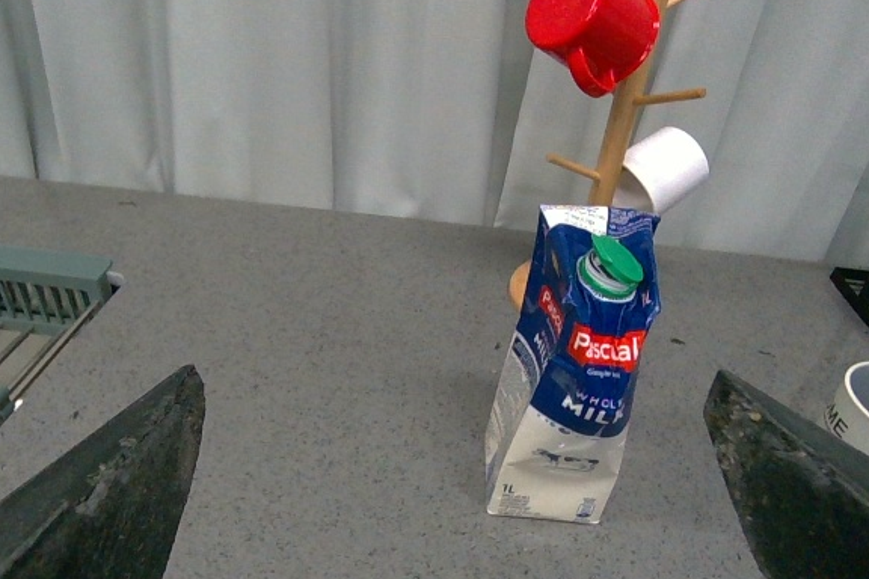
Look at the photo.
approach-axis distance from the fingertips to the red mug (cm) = 35
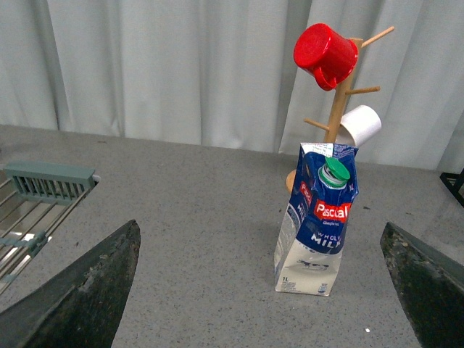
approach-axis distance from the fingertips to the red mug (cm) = 35
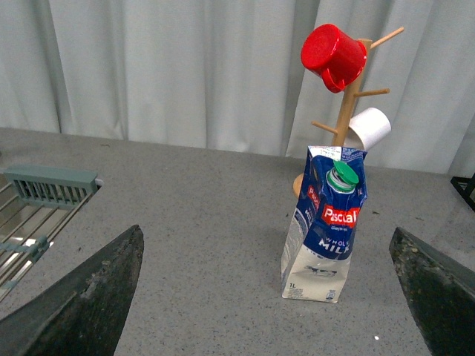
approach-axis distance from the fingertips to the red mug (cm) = 35
